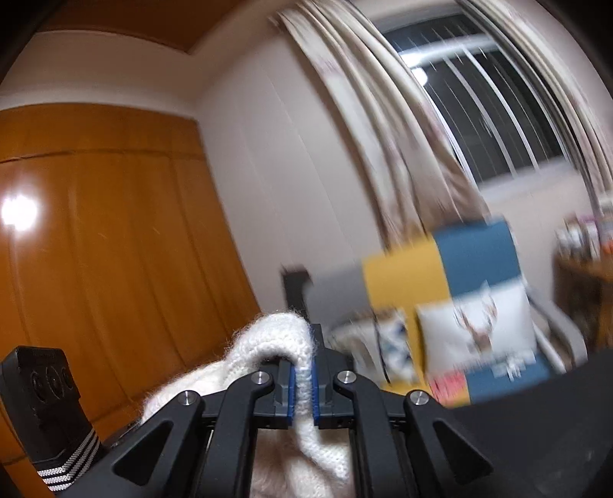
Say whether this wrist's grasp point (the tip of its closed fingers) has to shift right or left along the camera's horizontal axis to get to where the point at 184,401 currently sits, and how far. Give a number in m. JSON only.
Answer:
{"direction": "left", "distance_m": 0.039}

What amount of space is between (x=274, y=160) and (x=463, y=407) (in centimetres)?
162.8

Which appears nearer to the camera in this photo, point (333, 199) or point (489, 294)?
point (489, 294)

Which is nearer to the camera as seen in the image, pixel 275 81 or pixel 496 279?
pixel 496 279

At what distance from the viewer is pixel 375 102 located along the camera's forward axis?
3.149 feet

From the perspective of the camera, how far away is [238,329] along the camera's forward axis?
1.53 metres

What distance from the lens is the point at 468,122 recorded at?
3.049 ft

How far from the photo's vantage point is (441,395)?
0.69 m

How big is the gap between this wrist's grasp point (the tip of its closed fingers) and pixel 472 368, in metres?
0.95

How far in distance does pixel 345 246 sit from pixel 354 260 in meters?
0.10

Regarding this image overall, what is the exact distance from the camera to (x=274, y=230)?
1582mm

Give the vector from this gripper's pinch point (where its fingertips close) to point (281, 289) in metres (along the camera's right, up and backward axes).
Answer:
(-0.140, -0.111, -1.519)

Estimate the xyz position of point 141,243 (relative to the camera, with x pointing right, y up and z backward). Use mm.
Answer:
(-905, 141, -1112)

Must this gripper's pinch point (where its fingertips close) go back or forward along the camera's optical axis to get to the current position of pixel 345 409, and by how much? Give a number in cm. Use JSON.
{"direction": "back", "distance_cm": 6.2}

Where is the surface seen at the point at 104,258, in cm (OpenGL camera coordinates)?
(-101.2, 4.7, -89.4)

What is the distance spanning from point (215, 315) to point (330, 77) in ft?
5.31

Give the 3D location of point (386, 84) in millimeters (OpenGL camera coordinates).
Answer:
(418, 901, -840)

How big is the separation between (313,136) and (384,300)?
1063 mm

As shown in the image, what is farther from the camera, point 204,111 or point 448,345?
point 204,111

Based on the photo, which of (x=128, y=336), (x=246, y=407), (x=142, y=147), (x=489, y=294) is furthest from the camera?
(x=142, y=147)

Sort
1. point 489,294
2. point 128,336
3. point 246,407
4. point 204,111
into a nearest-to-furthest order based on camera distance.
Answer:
point 246,407, point 489,294, point 128,336, point 204,111

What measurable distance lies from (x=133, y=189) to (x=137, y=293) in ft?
2.12

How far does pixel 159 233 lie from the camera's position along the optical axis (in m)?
1.23

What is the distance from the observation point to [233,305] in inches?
61.64

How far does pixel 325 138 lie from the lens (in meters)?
1.28

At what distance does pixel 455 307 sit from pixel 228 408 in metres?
0.99

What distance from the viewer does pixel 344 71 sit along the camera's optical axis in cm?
100.3
